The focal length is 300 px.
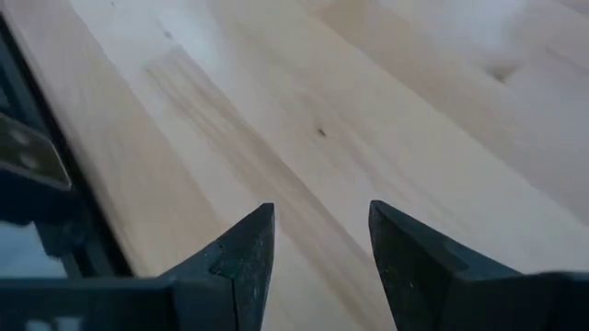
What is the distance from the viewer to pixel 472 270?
0.060 m

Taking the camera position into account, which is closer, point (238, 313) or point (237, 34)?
point (238, 313)

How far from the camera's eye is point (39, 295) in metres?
0.036

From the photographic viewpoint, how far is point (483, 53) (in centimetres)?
20.0

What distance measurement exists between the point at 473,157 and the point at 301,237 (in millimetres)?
106

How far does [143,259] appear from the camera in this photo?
0.153 meters

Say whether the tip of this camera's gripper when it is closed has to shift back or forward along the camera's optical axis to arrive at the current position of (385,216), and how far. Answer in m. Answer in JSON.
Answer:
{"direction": "back", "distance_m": 0.018}

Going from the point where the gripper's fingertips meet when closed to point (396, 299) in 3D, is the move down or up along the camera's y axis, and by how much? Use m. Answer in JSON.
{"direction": "down", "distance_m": 0.020}

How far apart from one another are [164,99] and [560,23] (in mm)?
279

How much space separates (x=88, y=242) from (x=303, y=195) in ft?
0.371

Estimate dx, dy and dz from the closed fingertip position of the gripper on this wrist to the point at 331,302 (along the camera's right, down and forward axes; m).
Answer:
(0.007, 0.045, 0.029)

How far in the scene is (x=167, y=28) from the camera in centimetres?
23.1

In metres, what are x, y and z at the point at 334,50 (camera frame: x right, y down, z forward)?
(0.028, -0.081, 0.209)

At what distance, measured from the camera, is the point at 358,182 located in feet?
0.537

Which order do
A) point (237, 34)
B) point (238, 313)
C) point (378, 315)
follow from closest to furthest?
point (238, 313), point (378, 315), point (237, 34)

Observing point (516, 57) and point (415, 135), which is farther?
point (516, 57)

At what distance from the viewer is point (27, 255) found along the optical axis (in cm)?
15.2

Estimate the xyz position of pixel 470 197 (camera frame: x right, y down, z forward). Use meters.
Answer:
(0.093, 0.016, 0.156)

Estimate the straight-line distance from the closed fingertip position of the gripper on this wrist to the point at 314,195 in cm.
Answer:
5.3

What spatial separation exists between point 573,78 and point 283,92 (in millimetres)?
183

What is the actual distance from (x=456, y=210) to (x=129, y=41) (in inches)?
9.91

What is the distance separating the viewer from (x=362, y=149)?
173mm

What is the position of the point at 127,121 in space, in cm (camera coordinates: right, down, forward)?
(-10.8, -2.9, 19.3)

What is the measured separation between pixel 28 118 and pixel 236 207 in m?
0.157

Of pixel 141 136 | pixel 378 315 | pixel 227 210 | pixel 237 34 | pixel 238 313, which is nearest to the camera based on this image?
pixel 238 313

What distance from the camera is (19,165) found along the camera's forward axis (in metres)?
0.132
